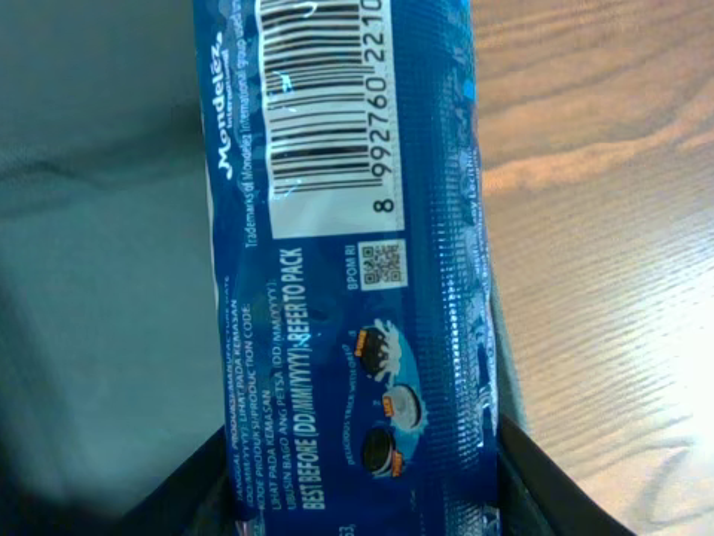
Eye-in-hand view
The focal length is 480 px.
The photo places point (139, 73) at a depth of 20 centimeters.
Seen from the camera, point (674, 179) lies at a depth of 27 centimeters.
Ranking point (211, 133) and point (116, 280) by depth, the farther comes out as point (116, 280).
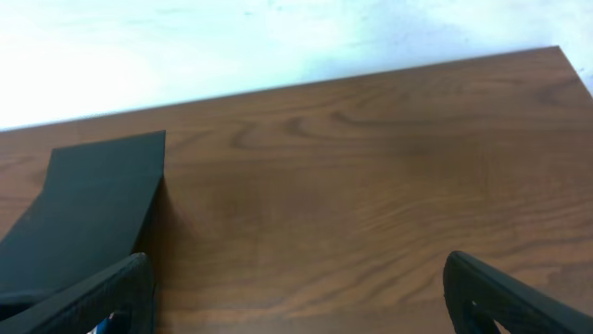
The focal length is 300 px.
The photo places point (341, 22) at a depth of 43 centimeters.
Seen from the camera, point (413, 36) lies at a depth of 46 centimeters.
Ranking point (433, 46) and point (564, 211) by depth, the farther comes out as point (433, 46).
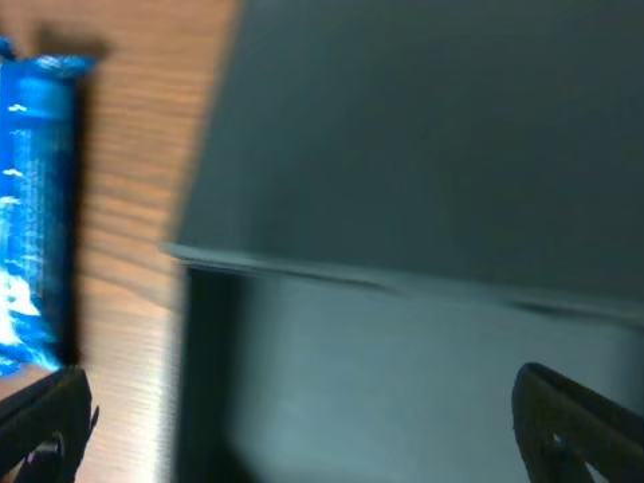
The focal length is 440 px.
The photo places point (184, 42) at a depth of 22 centimeters.
Seen from the camera, point (297, 369) lies at a depth of 23 centimeters.
Ranking point (582, 136) and point (103, 346) by depth, the farther comes out as point (103, 346).
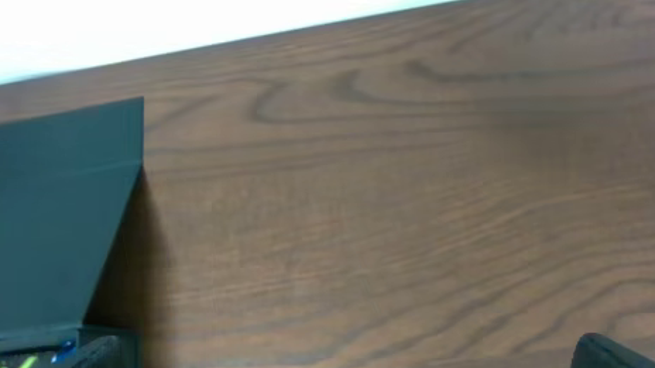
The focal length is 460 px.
The photo places point (542, 268) at a depth of 37 centimeters.
Seen from the camera, point (305, 289) lies at a depth of 40 centimeters.
